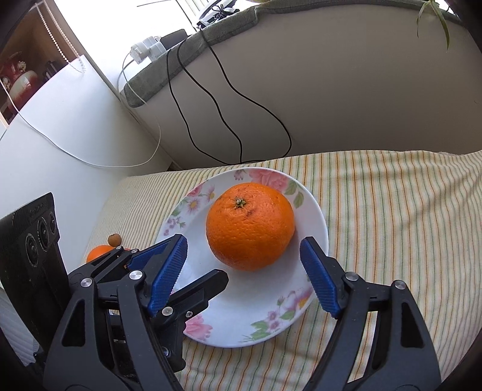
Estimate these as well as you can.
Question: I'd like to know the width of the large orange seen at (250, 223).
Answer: About 0.066 m.

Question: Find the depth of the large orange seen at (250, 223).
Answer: 0.124 m or so.

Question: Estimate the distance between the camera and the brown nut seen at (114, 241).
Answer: That's 0.270 m.

